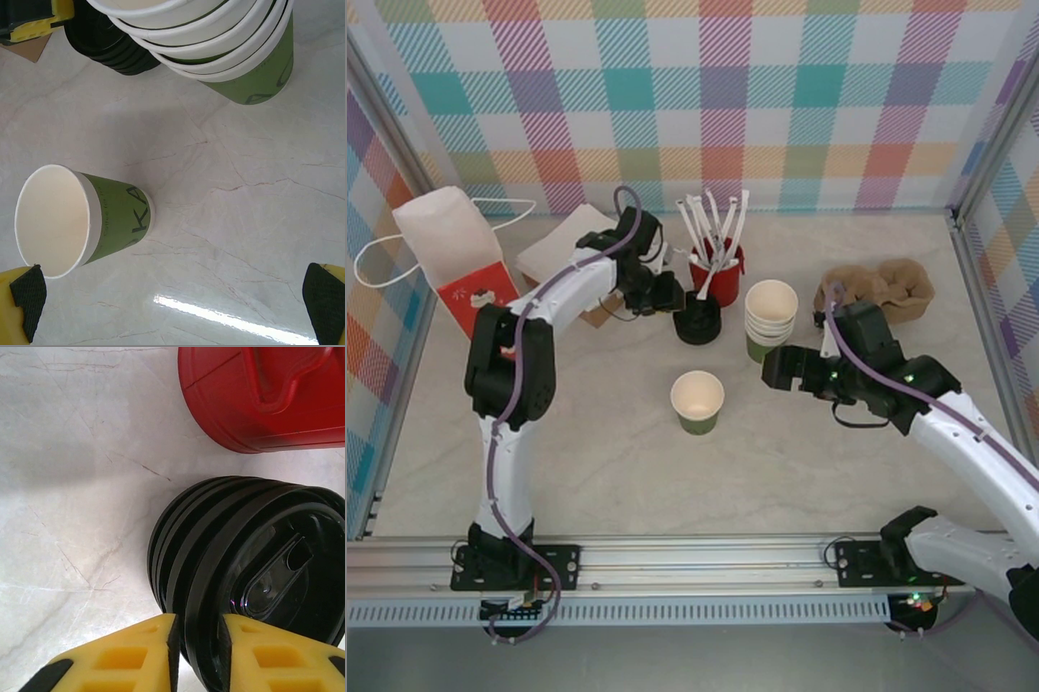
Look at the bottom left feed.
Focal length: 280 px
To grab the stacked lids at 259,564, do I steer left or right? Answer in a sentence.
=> In this image, the stacked lids at 259,564 sits on the gripper's right.
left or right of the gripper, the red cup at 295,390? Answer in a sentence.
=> Relative to my fingers, the red cup at 295,390 is on my right.
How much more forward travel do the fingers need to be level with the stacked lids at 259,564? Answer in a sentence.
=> In the gripper's forward direction, the gap from the tips to the stacked lids at 259,564 measures 3.1cm.
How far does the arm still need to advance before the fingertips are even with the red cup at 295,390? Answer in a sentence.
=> Along the tool axis, the red cup at 295,390 sits beyond the tool tip by 2.1cm.
